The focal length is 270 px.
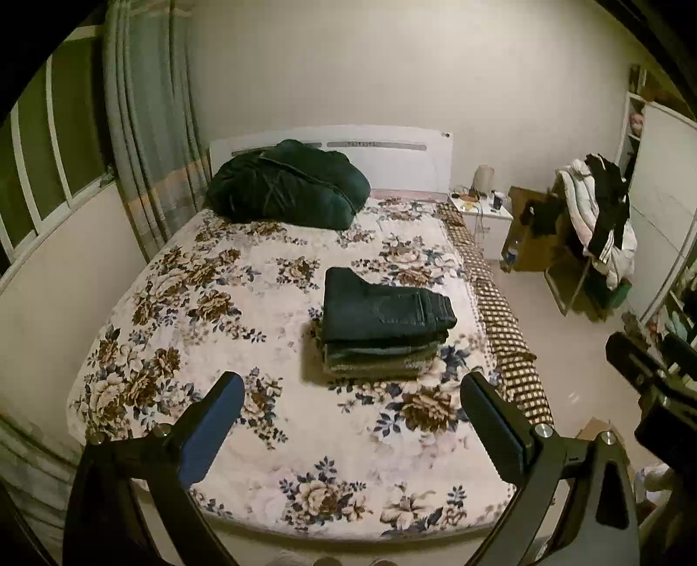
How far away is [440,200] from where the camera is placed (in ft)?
5.805

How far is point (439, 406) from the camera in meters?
0.637

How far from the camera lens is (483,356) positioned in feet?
2.450

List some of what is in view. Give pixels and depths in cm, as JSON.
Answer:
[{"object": "flowered bed", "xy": [183, 314], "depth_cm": 87.0}, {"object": "dark green quilt", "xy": [288, 190], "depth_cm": 132.2}, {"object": "folded dark blue jeans", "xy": [384, 311], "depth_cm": 66.8}]

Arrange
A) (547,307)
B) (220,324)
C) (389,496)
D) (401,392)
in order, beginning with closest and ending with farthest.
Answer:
(389,496)
(401,392)
(220,324)
(547,307)

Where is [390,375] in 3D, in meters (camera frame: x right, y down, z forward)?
(0.101, 0.216, 0.688)

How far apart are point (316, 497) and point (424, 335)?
0.478 metres

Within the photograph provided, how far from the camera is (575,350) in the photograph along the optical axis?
1.358 meters

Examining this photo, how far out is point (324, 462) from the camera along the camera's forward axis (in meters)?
0.548

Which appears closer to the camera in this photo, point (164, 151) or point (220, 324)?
point (220, 324)

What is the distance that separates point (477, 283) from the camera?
3.370 feet

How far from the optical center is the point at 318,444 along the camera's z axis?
22.74 inches

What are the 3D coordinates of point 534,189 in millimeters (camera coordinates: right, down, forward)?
(1592, -915, 1822)

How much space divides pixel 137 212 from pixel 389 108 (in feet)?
5.793

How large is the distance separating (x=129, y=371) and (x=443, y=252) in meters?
1.408

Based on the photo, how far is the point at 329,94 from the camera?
57.41 inches

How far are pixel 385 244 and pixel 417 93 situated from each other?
3.960 ft

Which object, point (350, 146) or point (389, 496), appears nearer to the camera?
point (389, 496)
